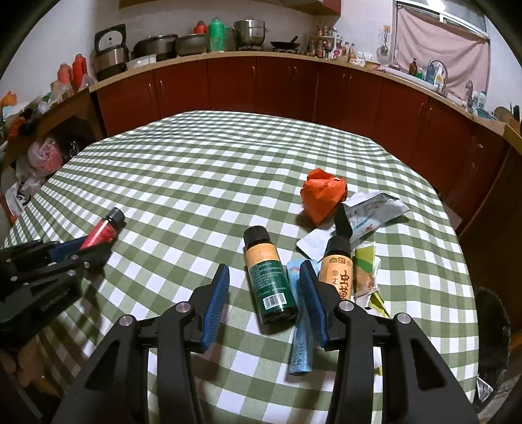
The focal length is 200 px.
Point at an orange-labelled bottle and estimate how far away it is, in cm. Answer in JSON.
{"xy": [338, 271], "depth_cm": 12.0}
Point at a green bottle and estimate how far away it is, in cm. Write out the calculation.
Pixel: (269, 277)
Opposite edges: (249, 280), (284, 269)
Apparent size = sqrt((284 - 249)^2 + (280 - 269)^2) = 37 px
True size ≈ 2.3 cm
Distance = focal length * true size / apparent size = 200 * 2.3 / 37 = 12.4 cm
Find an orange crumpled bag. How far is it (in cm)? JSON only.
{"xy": [321, 196], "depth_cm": 15.5}
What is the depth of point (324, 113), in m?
1.695
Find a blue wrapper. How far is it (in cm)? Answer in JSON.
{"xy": [299, 326], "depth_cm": 10.4}
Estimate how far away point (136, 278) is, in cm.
13.7
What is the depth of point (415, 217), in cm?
18.1
